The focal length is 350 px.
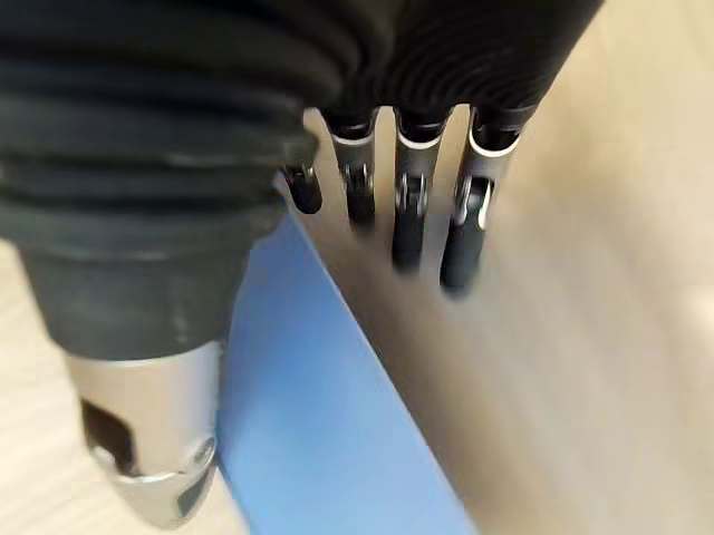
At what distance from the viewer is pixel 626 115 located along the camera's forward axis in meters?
0.126

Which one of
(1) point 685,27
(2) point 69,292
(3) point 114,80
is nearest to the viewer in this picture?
(3) point 114,80

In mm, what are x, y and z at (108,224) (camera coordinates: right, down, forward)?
(-36, -9, 55)

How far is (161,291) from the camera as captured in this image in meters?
0.069

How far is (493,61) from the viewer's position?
0.080 m

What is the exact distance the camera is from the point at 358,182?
0.160 meters

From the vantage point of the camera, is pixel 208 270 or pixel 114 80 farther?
pixel 208 270

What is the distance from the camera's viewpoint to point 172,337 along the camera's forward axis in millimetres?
72

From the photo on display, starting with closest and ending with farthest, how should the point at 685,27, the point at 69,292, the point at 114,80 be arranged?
1. the point at 114,80
2. the point at 69,292
3. the point at 685,27

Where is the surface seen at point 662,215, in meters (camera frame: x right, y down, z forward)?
(0.117, -0.025, 0.128)

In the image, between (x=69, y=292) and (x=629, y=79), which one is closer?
(x=69, y=292)

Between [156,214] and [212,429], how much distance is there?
0.073 meters

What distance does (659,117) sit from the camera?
121 millimetres

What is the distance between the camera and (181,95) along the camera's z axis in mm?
49

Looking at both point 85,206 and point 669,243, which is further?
point 669,243

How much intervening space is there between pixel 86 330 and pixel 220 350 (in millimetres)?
27

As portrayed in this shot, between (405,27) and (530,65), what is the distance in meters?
0.033

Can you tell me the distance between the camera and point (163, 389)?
78mm

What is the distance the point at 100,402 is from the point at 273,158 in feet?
0.214

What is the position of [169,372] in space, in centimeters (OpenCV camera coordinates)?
(-3.7, 1.9, 7.6)

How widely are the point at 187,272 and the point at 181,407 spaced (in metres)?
0.037

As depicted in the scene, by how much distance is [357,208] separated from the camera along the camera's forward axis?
18.0cm
